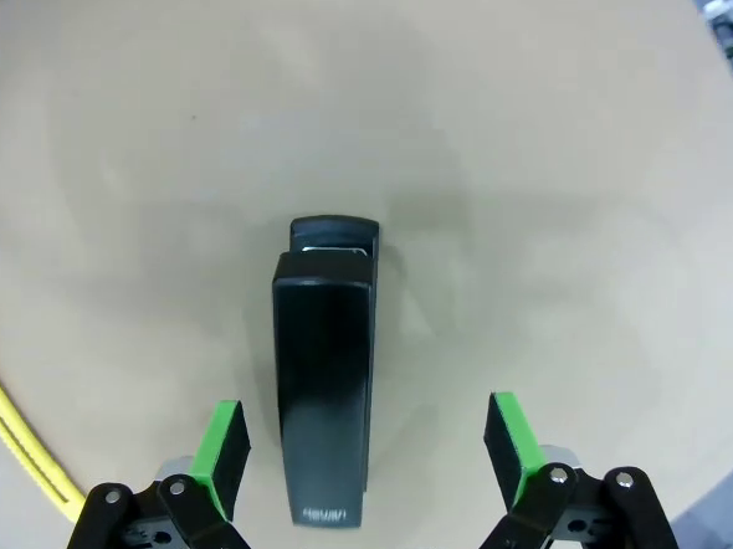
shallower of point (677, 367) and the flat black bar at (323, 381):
the flat black bar at (323, 381)
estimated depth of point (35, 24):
14.3 centimetres
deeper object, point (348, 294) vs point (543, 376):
point (543, 376)
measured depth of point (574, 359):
17.7 centimetres
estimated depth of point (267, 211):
16.4 centimetres
